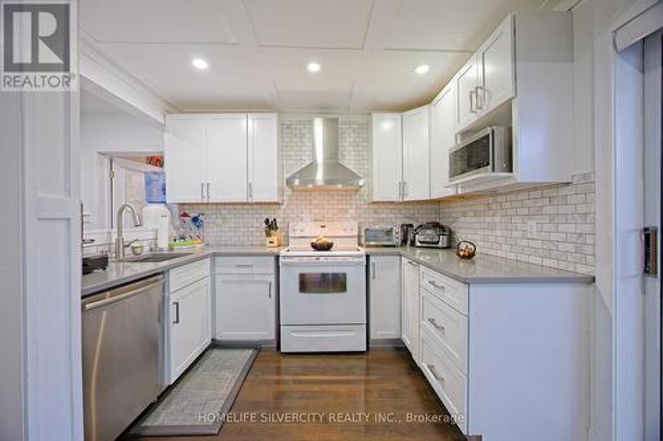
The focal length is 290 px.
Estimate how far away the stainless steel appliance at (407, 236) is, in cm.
325.2
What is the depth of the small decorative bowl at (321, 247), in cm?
288.9
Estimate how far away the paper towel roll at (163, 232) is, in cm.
291.8
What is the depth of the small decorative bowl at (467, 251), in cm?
222.1
